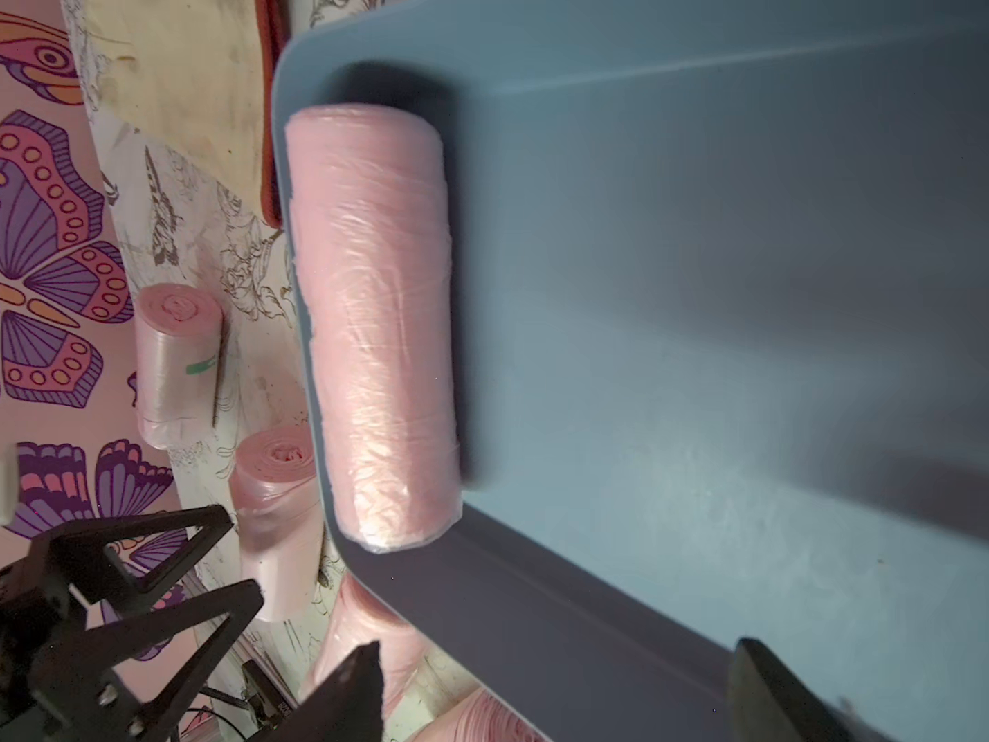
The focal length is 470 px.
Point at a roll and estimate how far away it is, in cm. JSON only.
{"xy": [367, 212], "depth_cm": 14.0}
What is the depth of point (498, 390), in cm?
17.7
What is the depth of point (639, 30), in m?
0.104
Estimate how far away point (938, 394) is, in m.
0.099
